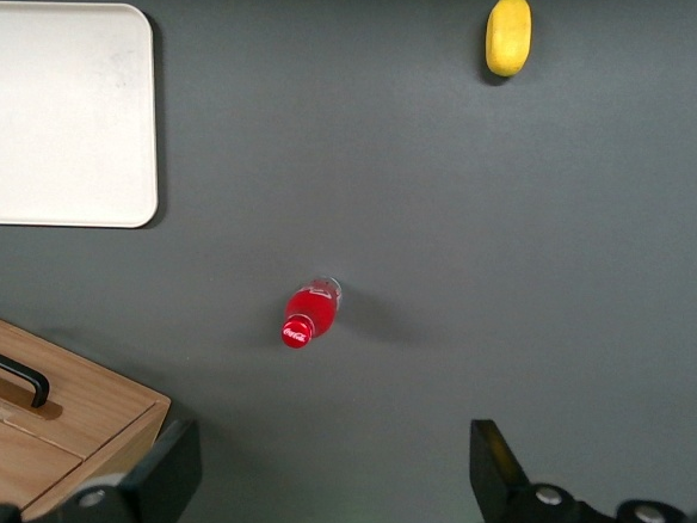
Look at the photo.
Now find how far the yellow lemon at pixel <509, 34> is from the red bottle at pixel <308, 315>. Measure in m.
0.381
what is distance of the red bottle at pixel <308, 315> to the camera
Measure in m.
0.468
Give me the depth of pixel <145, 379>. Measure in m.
0.631
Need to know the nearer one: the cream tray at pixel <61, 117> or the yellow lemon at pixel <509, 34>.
yellow lemon
